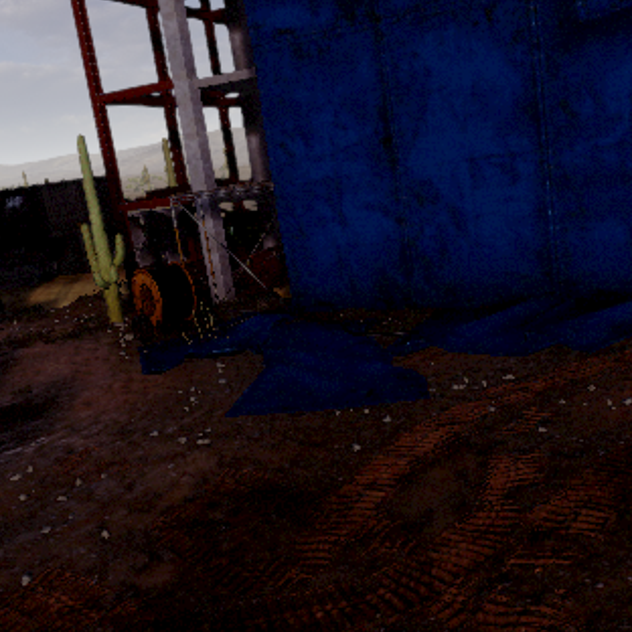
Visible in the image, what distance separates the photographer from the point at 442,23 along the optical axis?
15.9m

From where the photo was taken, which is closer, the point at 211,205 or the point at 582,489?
the point at 582,489

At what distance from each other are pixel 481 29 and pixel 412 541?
1279 cm

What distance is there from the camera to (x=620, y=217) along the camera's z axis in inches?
606

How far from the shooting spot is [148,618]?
25.3ft

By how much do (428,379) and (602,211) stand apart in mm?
6733

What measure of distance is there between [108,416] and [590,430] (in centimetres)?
950

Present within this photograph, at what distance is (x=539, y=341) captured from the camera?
13.7 m

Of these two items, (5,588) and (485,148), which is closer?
(5,588)

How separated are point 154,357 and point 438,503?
10.9m

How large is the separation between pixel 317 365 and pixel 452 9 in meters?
9.61

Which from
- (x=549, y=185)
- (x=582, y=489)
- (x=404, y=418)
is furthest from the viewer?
(x=549, y=185)

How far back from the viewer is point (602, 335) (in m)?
13.7

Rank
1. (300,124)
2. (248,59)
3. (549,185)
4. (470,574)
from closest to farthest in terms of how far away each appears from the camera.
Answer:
(470,574), (549,185), (300,124), (248,59)

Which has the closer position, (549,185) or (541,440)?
(541,440)

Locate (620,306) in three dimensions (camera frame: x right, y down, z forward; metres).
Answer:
(7.03, -0.23, 14.39)

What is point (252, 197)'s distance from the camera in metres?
22.3

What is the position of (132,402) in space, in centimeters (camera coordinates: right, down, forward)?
(-392, 181, 1471)

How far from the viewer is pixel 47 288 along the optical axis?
99.4 feet

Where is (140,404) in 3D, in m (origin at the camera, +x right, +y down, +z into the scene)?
(-3.70, 1.83, 14.51)

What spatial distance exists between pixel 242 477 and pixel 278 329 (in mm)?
7995

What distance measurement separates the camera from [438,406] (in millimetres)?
11726

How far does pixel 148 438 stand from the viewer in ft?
41.2
